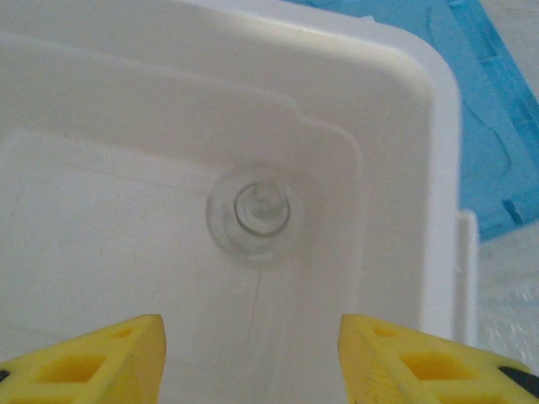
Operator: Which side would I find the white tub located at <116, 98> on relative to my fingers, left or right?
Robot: Left, that's it.
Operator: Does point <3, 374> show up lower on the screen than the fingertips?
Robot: Yes.
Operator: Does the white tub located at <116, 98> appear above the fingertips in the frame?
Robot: Yes.
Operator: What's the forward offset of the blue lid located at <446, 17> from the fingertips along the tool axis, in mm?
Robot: About 351 millimetres along the axis.
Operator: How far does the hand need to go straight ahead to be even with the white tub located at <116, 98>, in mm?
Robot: Looks like 177 millimetres.
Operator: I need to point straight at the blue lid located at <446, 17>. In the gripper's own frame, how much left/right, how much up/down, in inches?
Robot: To line the gripper up with the blue lid located at <446, 17> in its own frame, it should move 8.3 inches to the right and 3.4 inches up.
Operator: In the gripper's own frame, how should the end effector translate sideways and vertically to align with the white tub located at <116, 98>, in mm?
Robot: Go 91 millimetres to the left and 31 millimetres up.
